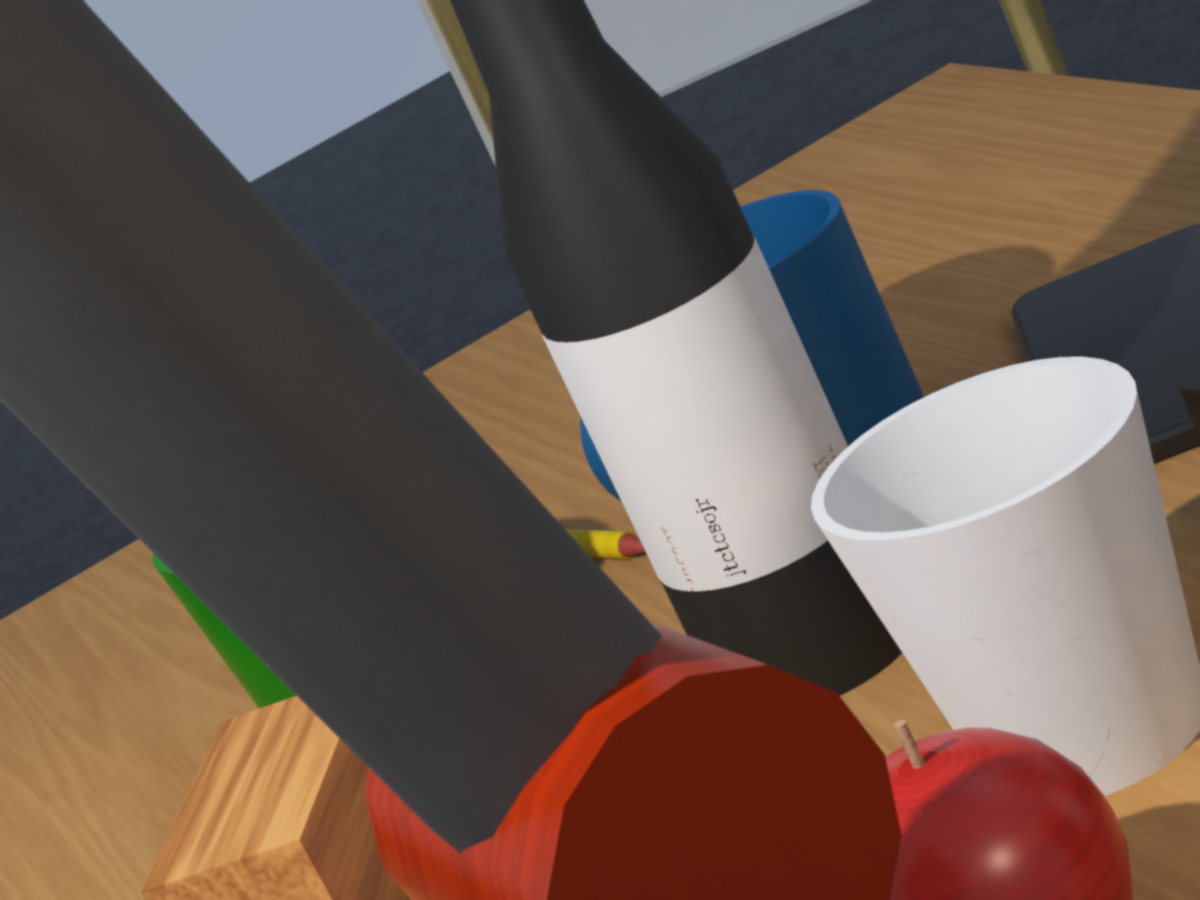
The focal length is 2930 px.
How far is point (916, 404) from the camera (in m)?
0.698
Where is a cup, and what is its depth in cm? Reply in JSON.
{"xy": [1032, 570], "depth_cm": 63.5}
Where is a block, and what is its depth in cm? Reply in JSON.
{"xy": [274, 818], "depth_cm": 70.9}
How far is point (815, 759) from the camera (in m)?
0.470
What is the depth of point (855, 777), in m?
0.474
